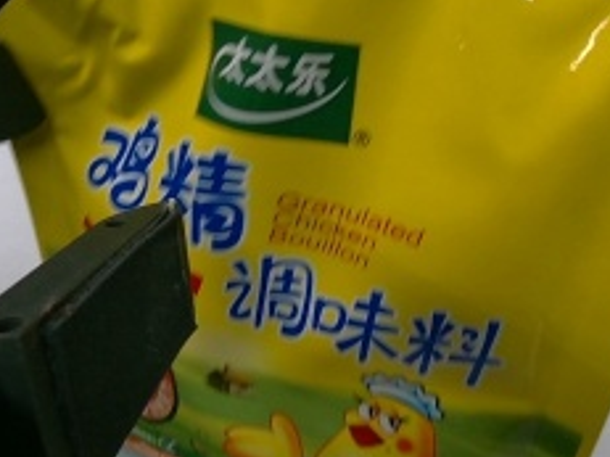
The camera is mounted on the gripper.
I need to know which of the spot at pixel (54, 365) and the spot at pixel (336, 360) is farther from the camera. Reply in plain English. Probably the spot at pixel (336, 360).
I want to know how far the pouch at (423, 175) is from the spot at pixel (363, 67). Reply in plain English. Roughly 2.4 centimeters in a straight line.
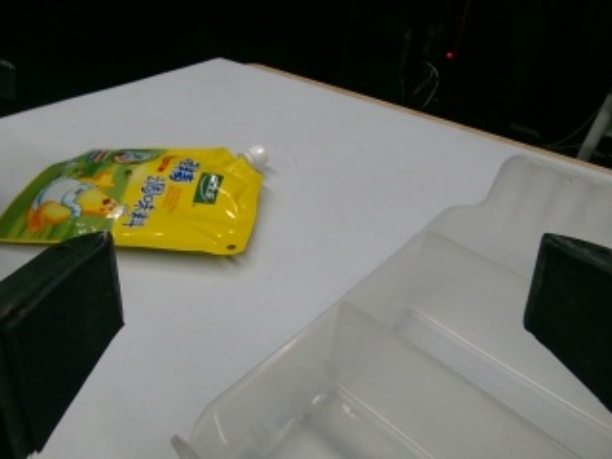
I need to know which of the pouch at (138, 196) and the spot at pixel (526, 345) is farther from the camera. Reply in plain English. Probably the pouch at (138, 196).
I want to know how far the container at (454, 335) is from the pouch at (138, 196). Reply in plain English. Roughly 25.3 centimeters in a straight line.
